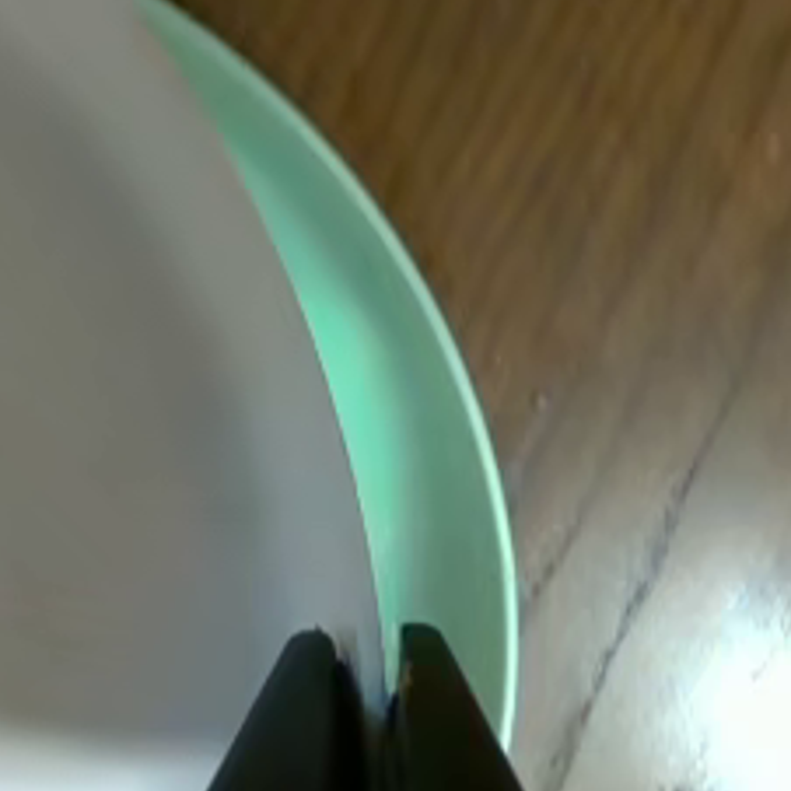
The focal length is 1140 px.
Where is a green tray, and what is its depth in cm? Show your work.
Position in the image: (414, 435)
Endpoints: (258, 76), (509, 730)
Apparent span = √((509 - 258)² + (730 - 76)²) = 701 px
Actual span ≈ 9.3 cm
Distance = focal length · actual span / apparent span = 1140 · 9.3 / 701 = 15.1 cm
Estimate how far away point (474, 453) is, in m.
0.149
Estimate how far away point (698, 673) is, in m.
0.172
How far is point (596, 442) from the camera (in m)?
0.167
